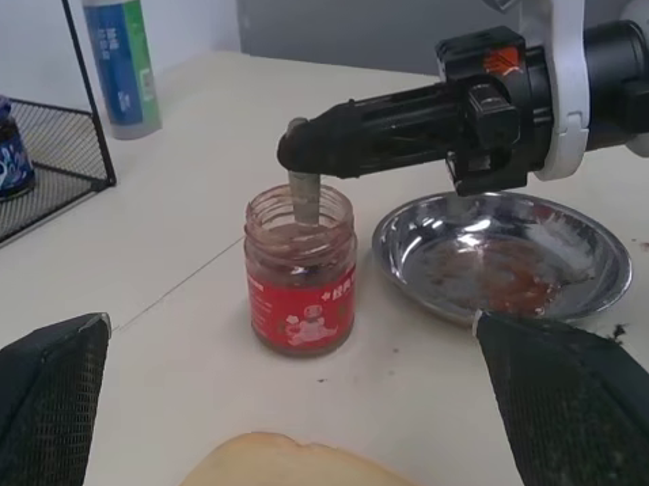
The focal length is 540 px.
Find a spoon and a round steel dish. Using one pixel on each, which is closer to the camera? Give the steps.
Spoon: pixel (303, 202), depth: about 26.4 cm
Round steel dish: pixel (504, 255), depth: about 33.6 cm
Comparison: 26.4 < 33.6
Answer: spoon
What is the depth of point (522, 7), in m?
0.201
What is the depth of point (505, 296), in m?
0.308
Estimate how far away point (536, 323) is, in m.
0.084
